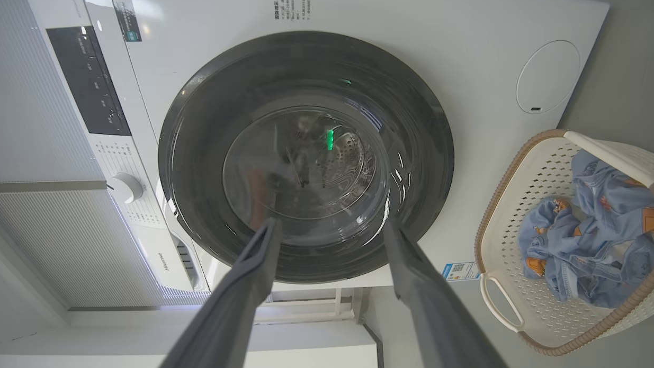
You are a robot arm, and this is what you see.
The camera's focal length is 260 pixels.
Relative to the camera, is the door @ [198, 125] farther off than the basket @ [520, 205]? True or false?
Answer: false
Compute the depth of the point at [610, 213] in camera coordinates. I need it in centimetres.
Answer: The depth is 26.5 cm.
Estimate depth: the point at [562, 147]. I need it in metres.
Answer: Estimated at 0.338 m.
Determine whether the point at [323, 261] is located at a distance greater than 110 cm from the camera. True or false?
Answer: false
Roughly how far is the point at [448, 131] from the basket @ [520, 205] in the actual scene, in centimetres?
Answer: Around 19.5 cm.
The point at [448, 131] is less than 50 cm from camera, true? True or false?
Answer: true
